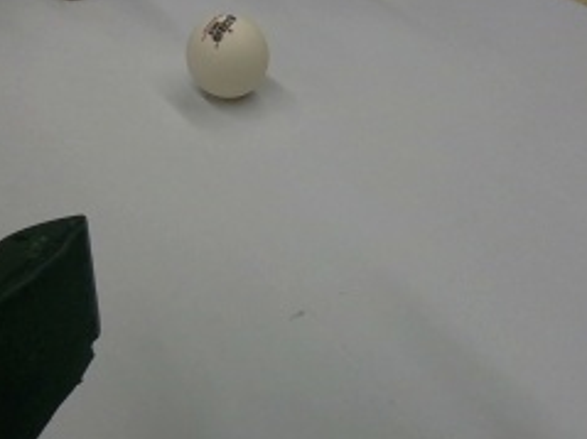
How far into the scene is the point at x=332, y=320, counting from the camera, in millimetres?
Around 188 mm.
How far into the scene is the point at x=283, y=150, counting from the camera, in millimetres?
Around 247 mm.
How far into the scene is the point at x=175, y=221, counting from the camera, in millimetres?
Around 210 mm.
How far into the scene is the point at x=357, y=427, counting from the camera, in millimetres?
Around 163 mm.
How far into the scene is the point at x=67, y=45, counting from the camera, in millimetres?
Around 286 mm.
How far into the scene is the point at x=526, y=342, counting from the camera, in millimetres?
Around 191 mm.
